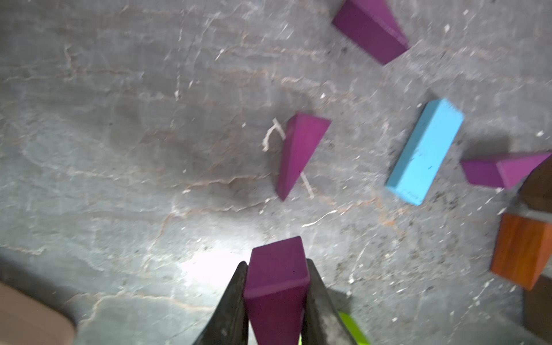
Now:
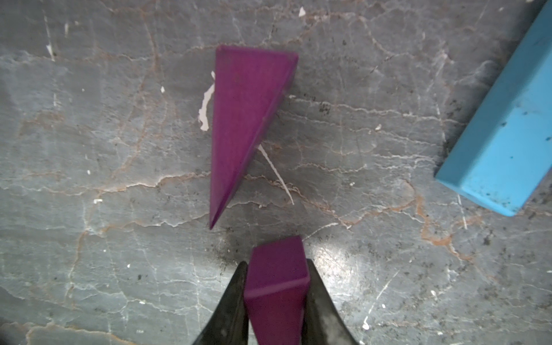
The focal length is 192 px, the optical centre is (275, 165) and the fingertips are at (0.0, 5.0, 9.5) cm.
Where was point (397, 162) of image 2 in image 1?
[367, 176]
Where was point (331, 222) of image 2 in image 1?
[333, 210]
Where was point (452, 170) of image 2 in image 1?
[392, 180]
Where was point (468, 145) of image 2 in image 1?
[399, 169]
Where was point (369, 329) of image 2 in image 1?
[353, 283]
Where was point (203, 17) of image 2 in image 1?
[272, 90]
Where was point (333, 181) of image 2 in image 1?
[334, 186]
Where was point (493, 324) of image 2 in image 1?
[418, 275]
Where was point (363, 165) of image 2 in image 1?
[349, 177]
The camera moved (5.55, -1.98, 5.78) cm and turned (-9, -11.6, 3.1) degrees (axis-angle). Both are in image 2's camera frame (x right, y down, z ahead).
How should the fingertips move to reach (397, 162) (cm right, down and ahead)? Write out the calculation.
Same point in image 1: (367, 176)
Lens distortion: small
Corrected for the turn = (367, 176) rotated by (9, 11.6, -3.1) degrees = (421, 138)
Parallax in x = 421 - 397 = 24 px
Pixels from centre = 421 - 275 = 146 px
Depth = (focal length * move right - pixels from centre * move ahead) / parallax = (192 * 5.55 - 146 * 5.78) / 24 = (1065.6 - 843.88) / 24 = 221.72 / 24 = 9.2 cm
Right of the camera = (x - centre x) * depth / focal length = (397 - 275) * 9.2 / 192 = 5.8 cm
Down from the camera = (y - centre y) * depth / focal length = (162 - 165) * 9.2 / 192 = -0.1 cm
Offset = (right, down, depth) - fingertips = (5.8, -0.1, 9.2) - (0.0, 5.0, 9.5) = (5.8, -5.1, -0.3) cm
Is that point where the fingertips would close? no
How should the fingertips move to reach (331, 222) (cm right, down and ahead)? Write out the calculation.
Same point in image 1: (333, 210)
Lens distortion: small
Corrected for the turn = (333, 210) rotated by (9, 11.6, -3.1) degrees = (379, 177)
Parallax in x = 379 - 331 = 48 px
Pixels from centre = 379 - 275 = 104 px
Depth = (focal length * move right - pixels from centre * move ahead) / parallax = (192 * 5.55 - 104 * 5.78) / 48 = (1065.6 - 601.12) / 48 = 464.48 / 48 = 9.7 cm
Right of the camera: about 2.9 cm
Down from the camera: about 2.7 cm
Offset = (right, down, depth) - fingertips = (2.9, 2.7, 9.7) - (0.0, 5.0, 9.5) = (2.9, -2.3, 0.2) cm
Is that point where the fingertips would close? no
